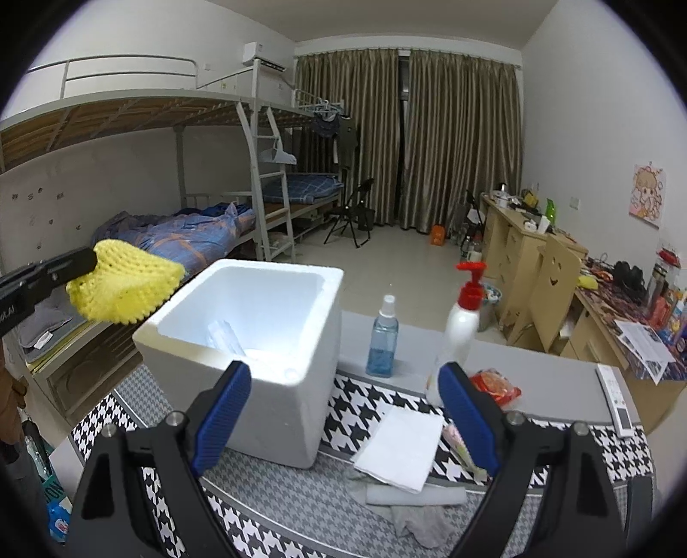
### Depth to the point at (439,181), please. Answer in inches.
125.8 inches

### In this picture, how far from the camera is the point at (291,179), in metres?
3.397 metres

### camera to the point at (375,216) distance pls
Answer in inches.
146.8 inches

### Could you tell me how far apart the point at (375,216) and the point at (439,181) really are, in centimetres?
108.2 centimetres

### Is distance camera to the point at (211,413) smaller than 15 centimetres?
Yes

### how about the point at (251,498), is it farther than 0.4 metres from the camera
No

